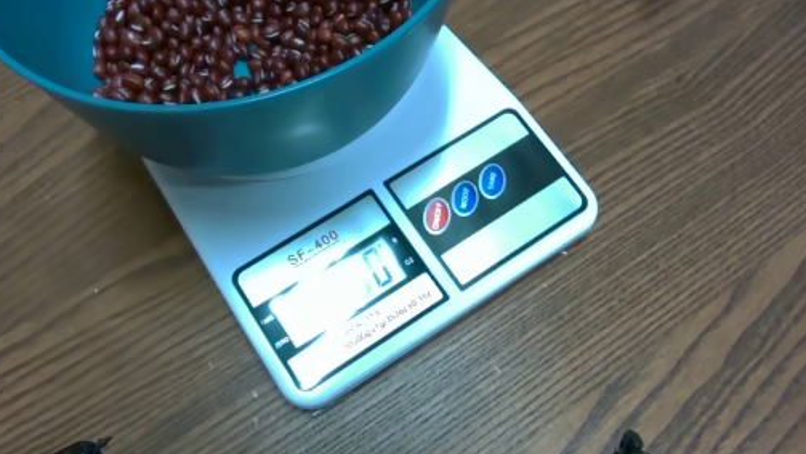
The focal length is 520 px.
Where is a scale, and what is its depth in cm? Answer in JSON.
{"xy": [356, 246], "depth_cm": 21.0}
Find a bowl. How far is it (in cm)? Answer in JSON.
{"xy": [260, 133], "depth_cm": 15.2}
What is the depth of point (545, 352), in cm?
21.0
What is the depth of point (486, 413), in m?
0.20
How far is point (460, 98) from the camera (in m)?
0.23
